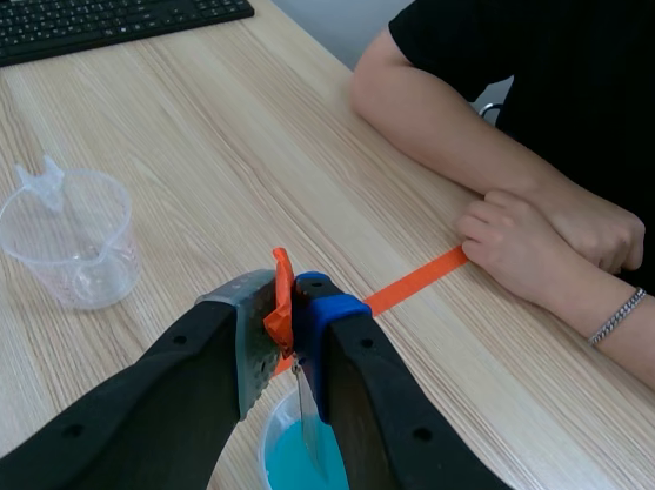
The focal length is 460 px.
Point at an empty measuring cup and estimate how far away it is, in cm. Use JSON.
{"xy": [67, 240], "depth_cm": 40.0}
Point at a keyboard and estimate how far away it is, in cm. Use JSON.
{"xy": [67, 24], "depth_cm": 59.8}
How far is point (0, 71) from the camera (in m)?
0.552
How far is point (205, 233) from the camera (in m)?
0.450
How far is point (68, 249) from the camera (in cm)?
40.6
